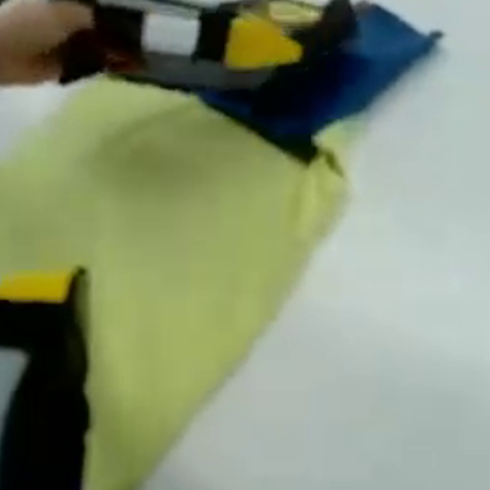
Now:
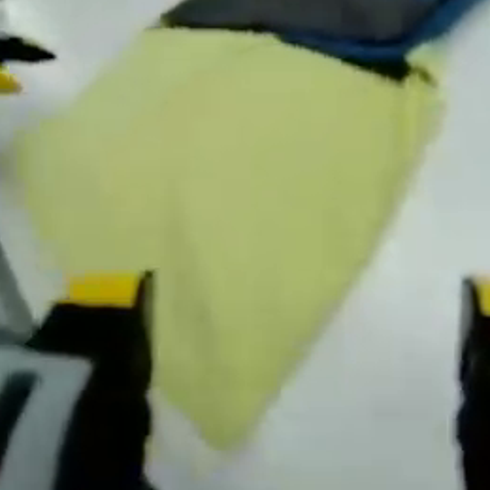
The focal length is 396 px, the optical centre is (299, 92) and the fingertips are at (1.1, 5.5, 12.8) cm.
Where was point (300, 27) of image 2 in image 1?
[222, 92]
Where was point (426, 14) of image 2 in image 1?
[347, 86]
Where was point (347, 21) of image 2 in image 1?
[267, 90]
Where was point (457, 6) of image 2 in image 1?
[384, 75]
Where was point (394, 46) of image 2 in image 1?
[306, 124]
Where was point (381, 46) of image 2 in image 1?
[293, 122]
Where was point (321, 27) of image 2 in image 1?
[242, 94]
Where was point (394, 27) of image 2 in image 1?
[309, 101]
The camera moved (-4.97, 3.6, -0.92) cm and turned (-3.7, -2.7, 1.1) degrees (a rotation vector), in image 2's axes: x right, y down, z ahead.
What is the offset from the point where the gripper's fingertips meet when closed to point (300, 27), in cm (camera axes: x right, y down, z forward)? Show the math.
Match in image 1: (222, 92)
Lens distortion: small
Corrected for the turn = (222, 92) rotated by (3.7, 2.7, -1.1) degrees = (241, 68)
Shift in x = 241 - 300 = -59 px
Pixels from centre = 241 - 299 = -58 px
Depth = (focal length * move right - pixels from centre * move ahead) / shift = (396 * (-4.97) - (-58) * (-0.92)) / (-59) = (-1968.12 - 53.36) / (-59) = -2021.48 / (-59) = 34.3 cm
Right of the camera = (x - centre x) * depth / focal length = (300 - 299) * 34.3 / 396 = 0.1 cm
Down from the camera = (y - centre y) * depth / focal length = (27 - 92) * 34.3 / 396 = -5.6 cm
Offset = (right, down, depth) - fingertips = (0.1, -5.6, 34.3) - (1.1, 5.5, 12.8) = (-1.0, -11.1, 21.5) cm
Between the fingers? no
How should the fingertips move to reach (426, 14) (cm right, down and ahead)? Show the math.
Match in image 1: (347, 86)
Lens distortion: too large to triangulate
Depth ~ 28.5 cm
Right of the camera ~ 9.7 cm
Down from the camera ~ -5.9 cm
Offset = (right, down, depth) - fingertips = (9.7, -5.9, 28.5) - (1.1, 5.5, 12.8) = (8.6, -11.4, 15.7) cm
Between the fingers? no
